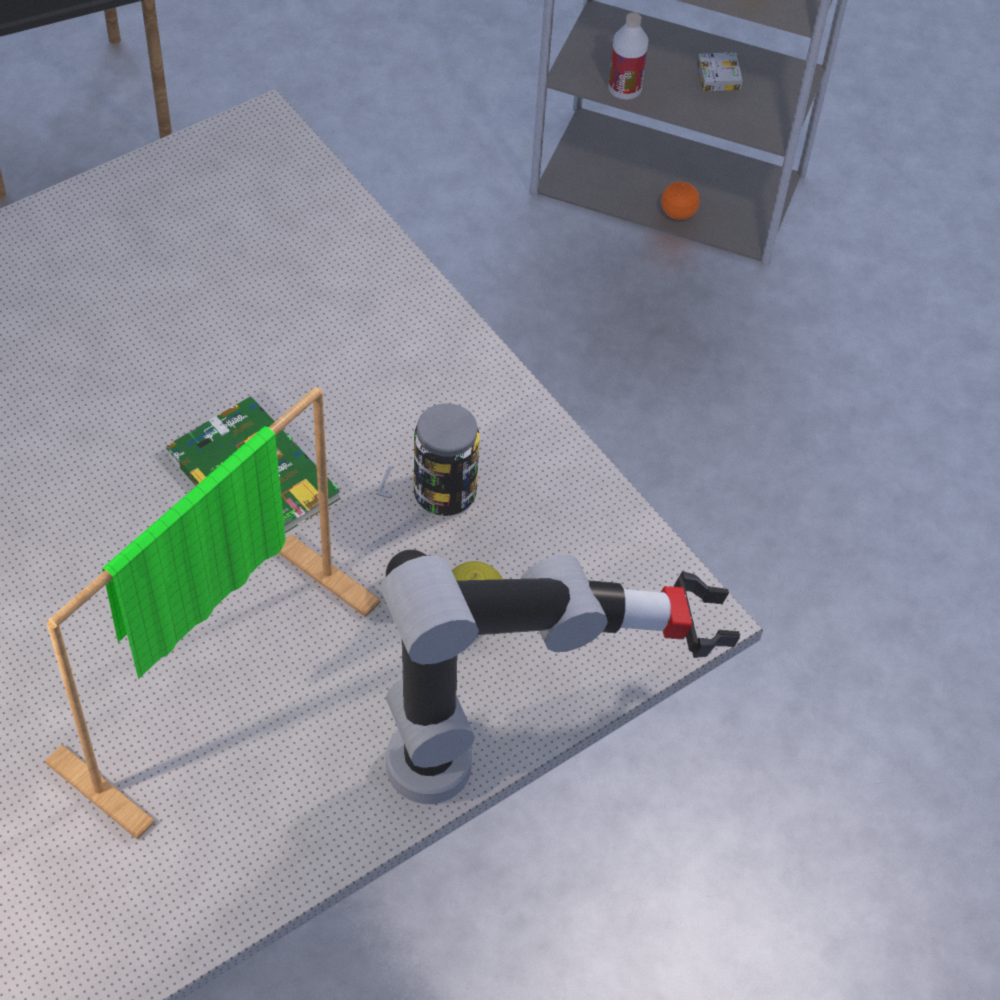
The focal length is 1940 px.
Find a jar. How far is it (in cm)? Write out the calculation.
Position in the image: (446, 459)
Endpoints: (414, 459), (477, 459)
Size in the image = 477 − 414 = 63 px
Physical size ≈ 8.3 cm
Distance = focal length × physical size / size in the image = 1940 × 8.3 / 63 = 255.6 cm
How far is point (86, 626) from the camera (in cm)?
251.6
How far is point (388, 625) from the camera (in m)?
2.536
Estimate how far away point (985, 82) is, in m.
4.533
